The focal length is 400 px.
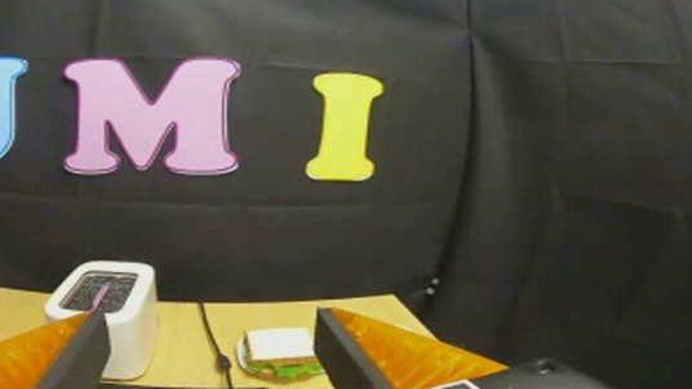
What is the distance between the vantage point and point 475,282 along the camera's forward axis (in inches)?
40.17

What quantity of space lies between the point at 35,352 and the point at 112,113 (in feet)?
2.495

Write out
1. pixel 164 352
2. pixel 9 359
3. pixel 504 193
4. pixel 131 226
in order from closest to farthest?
pixel 9 359, pixel 164 352, pixel 131 226, pixel 504 193

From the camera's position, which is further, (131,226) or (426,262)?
(426,262)

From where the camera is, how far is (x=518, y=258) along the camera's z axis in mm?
936

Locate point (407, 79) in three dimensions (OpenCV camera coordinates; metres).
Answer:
(0.171, -0.314, 0.938)

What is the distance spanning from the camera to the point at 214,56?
751mm

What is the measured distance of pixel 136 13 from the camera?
2.170ft

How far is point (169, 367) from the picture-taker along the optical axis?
0.502 metres

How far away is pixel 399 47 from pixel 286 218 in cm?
55.2

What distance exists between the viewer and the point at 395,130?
37.35 inches

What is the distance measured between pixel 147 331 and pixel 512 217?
2.890 ft

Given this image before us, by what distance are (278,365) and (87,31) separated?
2.679ft

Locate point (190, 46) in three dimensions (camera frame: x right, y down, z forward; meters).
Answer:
(-0.307, -0.359, 0.726)

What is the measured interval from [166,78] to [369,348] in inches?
30.73

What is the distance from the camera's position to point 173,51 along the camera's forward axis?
2.342 ft

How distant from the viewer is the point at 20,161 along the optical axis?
622 mm

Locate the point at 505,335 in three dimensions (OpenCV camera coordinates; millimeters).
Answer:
(492, 426, 939)

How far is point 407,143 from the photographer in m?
0.970

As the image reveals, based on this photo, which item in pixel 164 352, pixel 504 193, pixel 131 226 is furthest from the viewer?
pixel 504 193

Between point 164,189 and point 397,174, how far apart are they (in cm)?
55.6

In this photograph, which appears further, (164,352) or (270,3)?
(270,3)

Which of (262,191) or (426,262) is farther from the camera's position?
(426,262)
